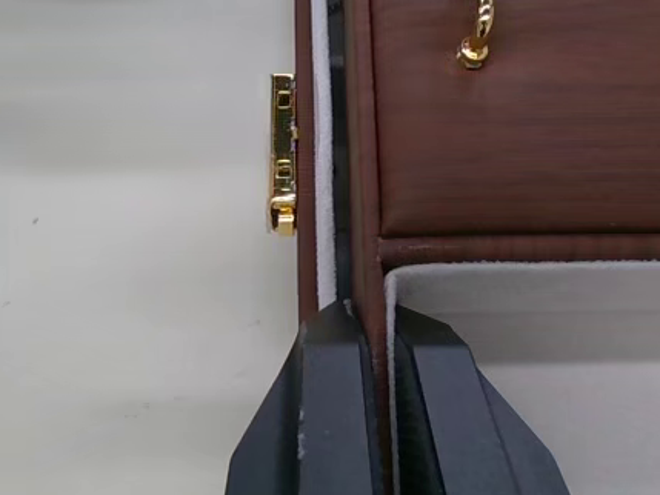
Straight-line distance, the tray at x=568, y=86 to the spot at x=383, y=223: 40 millimeters.
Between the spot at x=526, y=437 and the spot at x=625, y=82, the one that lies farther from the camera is the spot at x=625, y=82.
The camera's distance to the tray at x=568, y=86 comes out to 100 millimeters.
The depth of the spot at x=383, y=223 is 89 millimeters.
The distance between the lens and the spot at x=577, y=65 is 102 millimeters.
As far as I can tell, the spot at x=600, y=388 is 106 millimeters from the camera.
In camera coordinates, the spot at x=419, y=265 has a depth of 88 millimeters.
